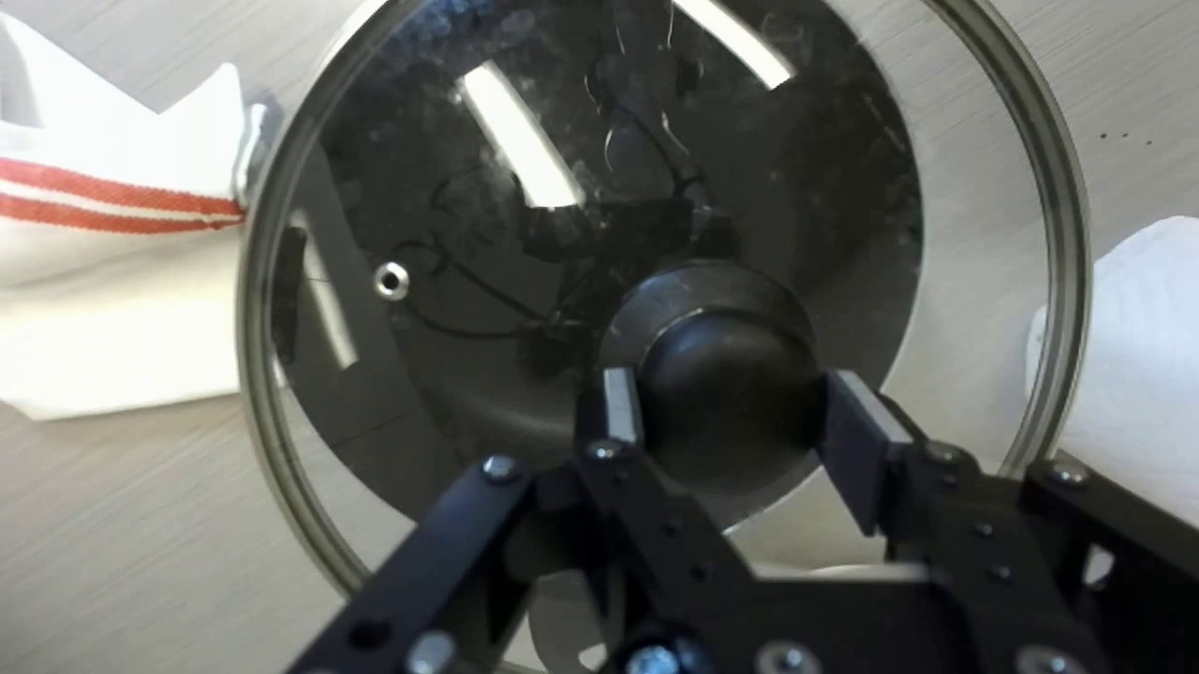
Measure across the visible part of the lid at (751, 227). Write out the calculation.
Physical span ≈ 23.4 cm
Edges: (241, 318), (1078, 170)
Span in the image = √((1078 - 241)² + (318 - 170)²) = 850 px
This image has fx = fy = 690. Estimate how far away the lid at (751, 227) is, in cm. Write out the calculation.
Depth = focal length × physical span / span in the image = 690 × 23.4 / 850 = 19.0 cm
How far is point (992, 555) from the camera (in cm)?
9.3
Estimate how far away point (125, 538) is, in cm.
38.9
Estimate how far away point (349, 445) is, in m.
0.210
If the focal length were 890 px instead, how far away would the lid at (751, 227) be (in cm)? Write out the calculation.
Depth = focal length × physical span / span in the image = 890 × 23.4 / 850 = 24.5 cm
